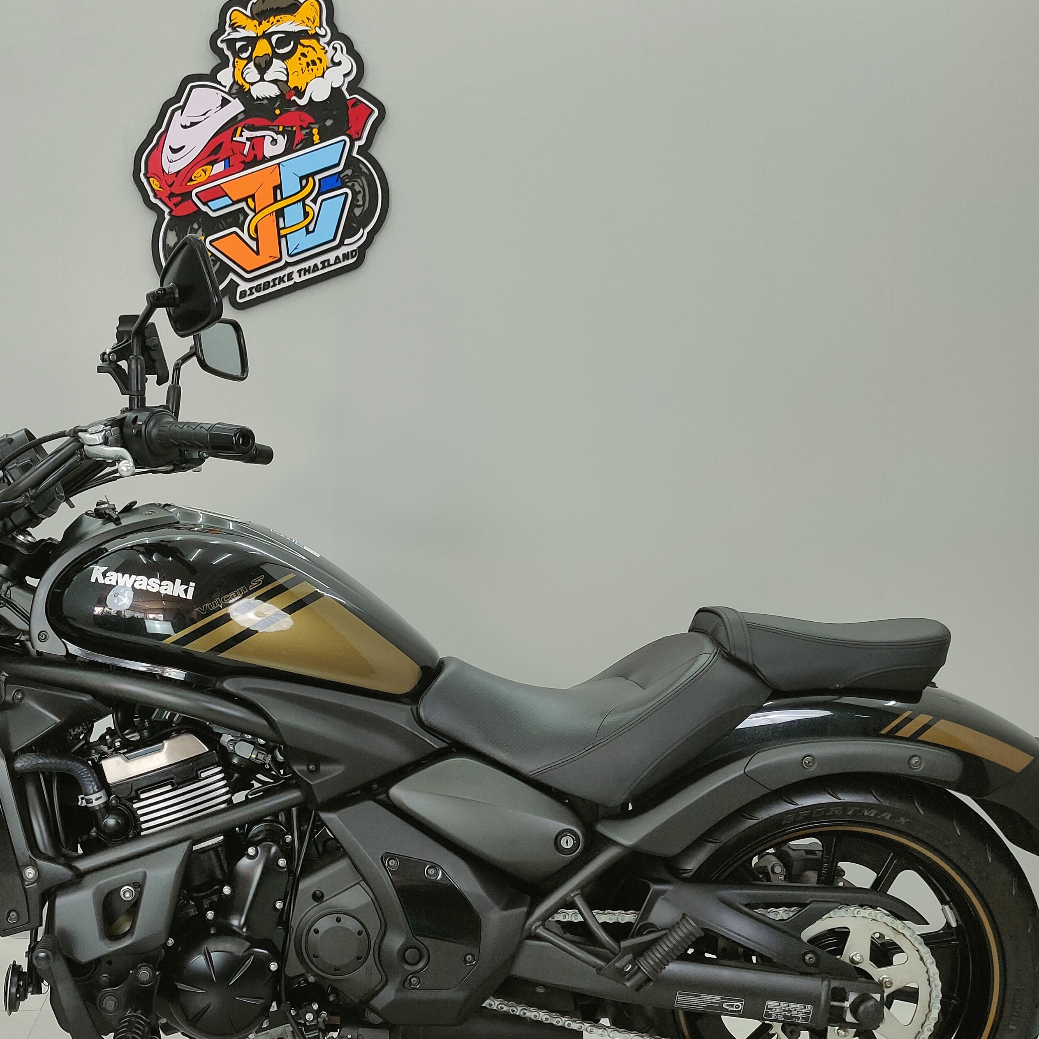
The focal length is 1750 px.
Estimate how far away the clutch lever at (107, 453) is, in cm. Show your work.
Edges: (87, 428), (125, 477)
Actual size: about 7.6 cm
Apparent size = sqrt((125 - 87)^2 + (477 - 428)^2) = 62 px
Depth = focal length * actual size / apparent size = 1750 * 7.6 / 62 = 214.5 cm
